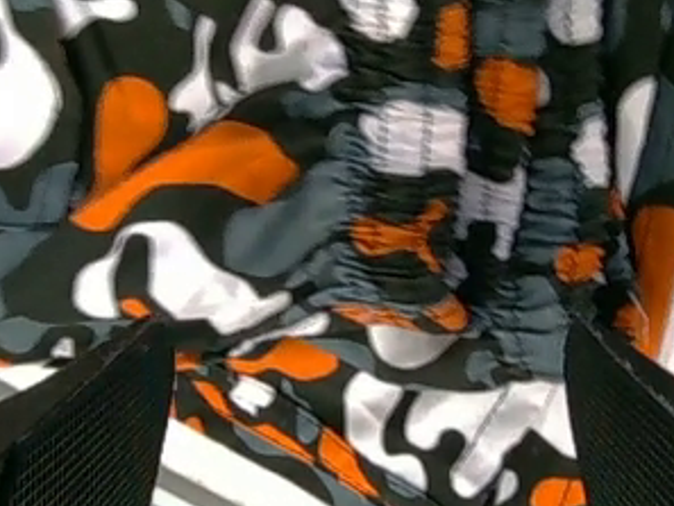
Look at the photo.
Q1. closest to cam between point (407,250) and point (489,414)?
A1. Point (407,250).

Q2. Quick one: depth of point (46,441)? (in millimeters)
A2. Around 97 mm.

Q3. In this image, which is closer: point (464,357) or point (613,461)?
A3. Point (613,461).

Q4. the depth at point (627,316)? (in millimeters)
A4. Around 195 mm.

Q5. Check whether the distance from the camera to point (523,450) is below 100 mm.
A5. No.

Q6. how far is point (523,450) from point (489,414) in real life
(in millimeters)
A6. Around 13 mm.

